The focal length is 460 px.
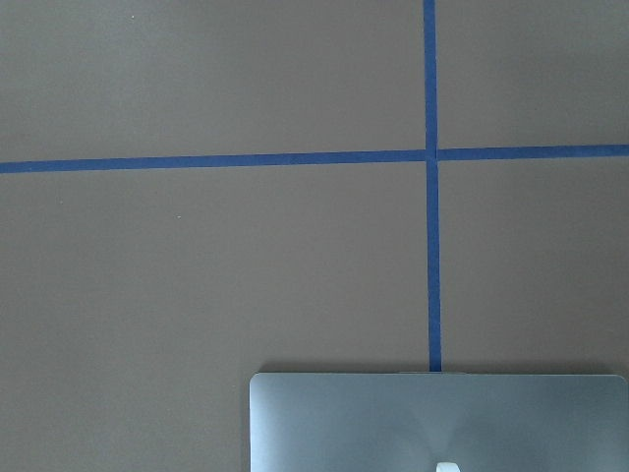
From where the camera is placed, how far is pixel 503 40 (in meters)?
0.389

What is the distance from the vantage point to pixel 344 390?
38.9cm

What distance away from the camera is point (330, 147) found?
402 millimetres

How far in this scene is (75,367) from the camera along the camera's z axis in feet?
1.376

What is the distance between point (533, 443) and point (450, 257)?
16.6 cm

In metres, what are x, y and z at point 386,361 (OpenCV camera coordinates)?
(0.062, 0.106, 0.393)

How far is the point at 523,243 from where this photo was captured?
384mm

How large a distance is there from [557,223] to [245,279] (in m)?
0.271

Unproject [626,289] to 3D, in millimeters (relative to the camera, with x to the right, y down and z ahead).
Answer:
(258, 43, 375)

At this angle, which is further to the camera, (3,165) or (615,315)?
(3,165)

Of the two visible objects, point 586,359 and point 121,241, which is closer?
point 586,359

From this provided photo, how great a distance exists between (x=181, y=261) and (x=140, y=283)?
4.4cm

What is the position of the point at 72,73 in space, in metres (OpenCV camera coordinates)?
(-0.227, -0.154, 0.426)

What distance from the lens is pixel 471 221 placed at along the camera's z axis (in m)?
0.389

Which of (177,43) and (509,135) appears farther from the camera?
(177,43)

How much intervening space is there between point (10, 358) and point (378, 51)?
0.440 meters

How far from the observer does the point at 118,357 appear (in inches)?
16.37

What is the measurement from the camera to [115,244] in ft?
1.372

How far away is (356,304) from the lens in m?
0.397

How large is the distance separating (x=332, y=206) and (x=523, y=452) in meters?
0.258

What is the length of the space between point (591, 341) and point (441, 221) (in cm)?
15.7
